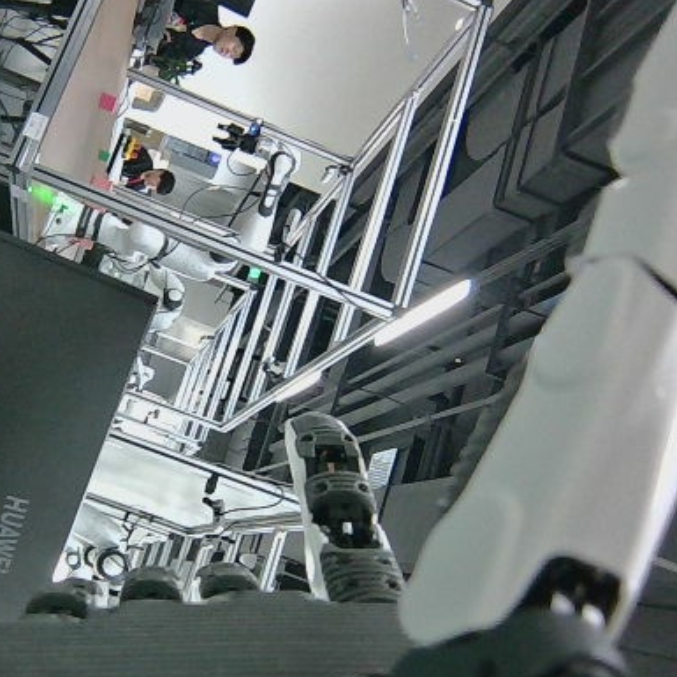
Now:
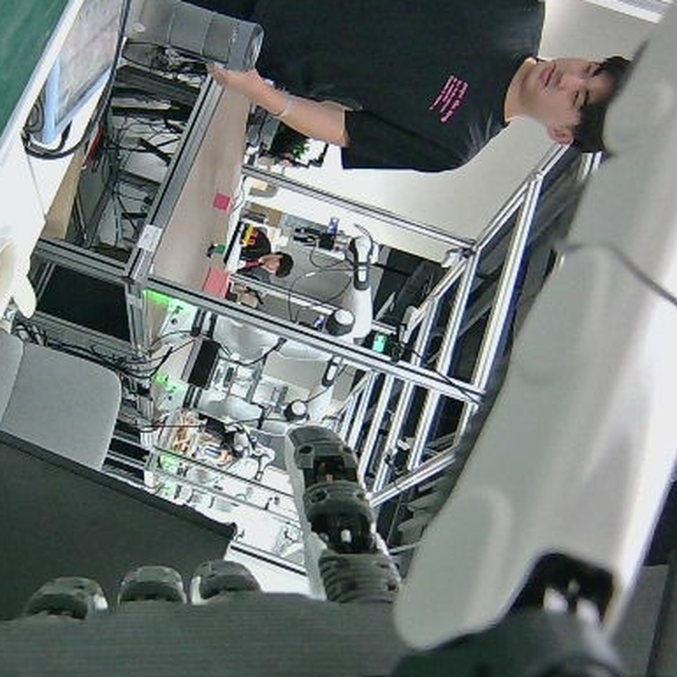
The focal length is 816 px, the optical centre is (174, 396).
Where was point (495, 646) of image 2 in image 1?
on the gripper
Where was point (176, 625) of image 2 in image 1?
on the gripper
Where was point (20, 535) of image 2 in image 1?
out of view
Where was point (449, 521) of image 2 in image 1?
on the gripper
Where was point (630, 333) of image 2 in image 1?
moved
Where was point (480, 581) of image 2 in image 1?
on the gripper
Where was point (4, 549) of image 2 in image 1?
out of view
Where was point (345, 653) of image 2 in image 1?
on the gripper
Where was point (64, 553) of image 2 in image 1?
out of view
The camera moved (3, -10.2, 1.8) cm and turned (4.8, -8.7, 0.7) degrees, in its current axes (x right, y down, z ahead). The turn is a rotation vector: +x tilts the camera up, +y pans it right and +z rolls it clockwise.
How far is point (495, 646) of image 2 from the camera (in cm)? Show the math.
In image 1: it moves with the camera, so can't triangulate
Depth ≈ 7.1 cm
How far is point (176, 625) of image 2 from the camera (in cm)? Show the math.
In image 1: it moves with the camera, so can't triangulate
Depth ≈ 9.8 cm
